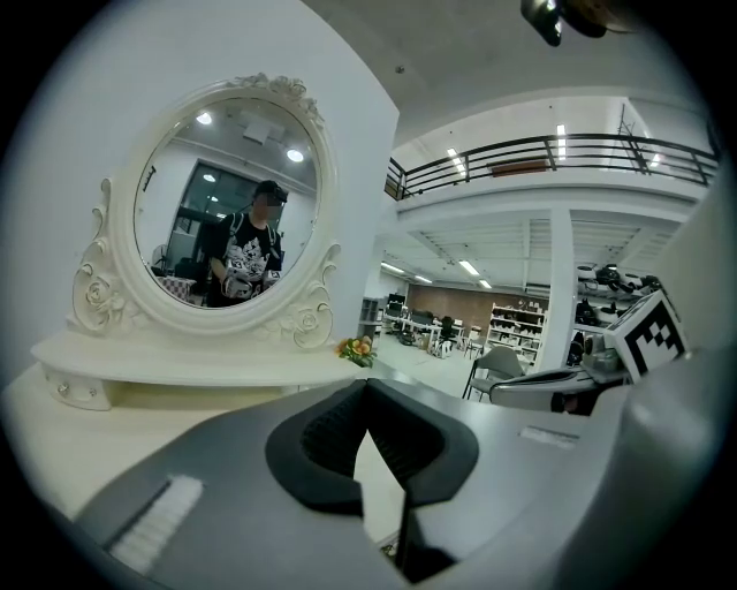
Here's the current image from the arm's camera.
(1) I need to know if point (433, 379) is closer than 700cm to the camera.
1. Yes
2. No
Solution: 1
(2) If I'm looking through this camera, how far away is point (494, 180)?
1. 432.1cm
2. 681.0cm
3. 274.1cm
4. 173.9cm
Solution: 4
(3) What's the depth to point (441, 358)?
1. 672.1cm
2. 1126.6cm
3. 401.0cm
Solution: 3
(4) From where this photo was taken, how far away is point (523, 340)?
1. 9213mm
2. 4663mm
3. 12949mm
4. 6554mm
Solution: 2
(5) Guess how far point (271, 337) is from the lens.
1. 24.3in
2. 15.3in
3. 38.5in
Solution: 2
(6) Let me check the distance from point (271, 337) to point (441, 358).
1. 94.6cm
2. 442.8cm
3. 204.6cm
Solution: 2
